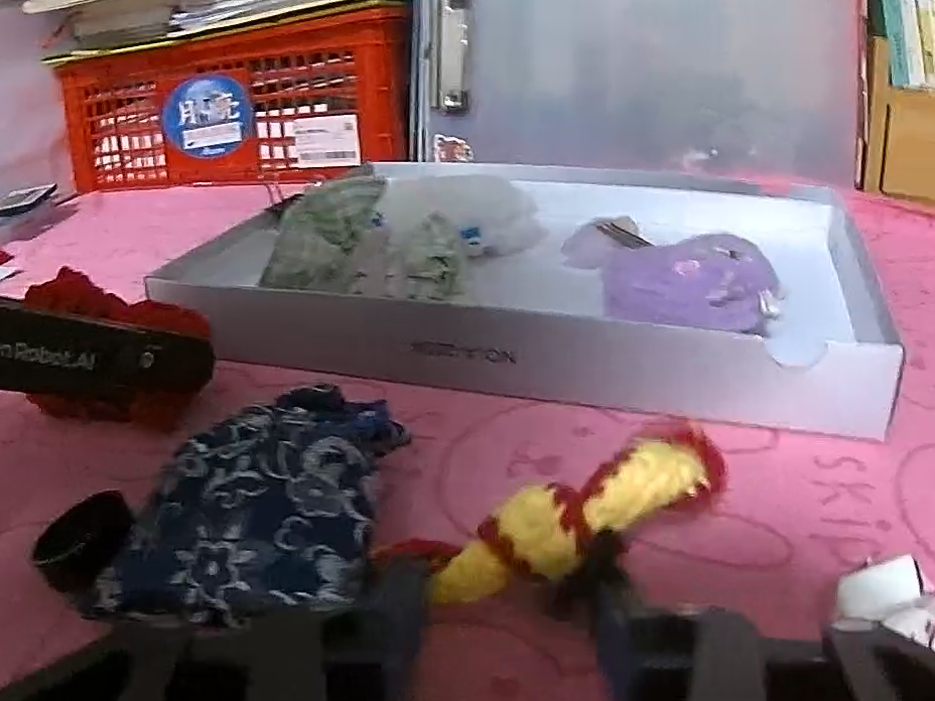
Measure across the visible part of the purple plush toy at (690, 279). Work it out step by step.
Actual span ≈ 7.2 cm
Edge pixels: (603, 273), (779, 287)
Apparent span = √((779 - 603)² + (287 - 273)²) = 177 px
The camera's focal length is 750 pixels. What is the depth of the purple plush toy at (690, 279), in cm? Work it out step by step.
Depth = focal length · actual span / apparent span = 750 · 7.2 / 177 = 30.5 cm
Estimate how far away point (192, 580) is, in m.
0.157
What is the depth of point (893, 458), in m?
0.224
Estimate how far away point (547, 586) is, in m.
0.184
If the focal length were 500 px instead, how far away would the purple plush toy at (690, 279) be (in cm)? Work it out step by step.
Depth = focal length · actual span / apparent span = 500 · 7.2 / 177 = 20.3 cm
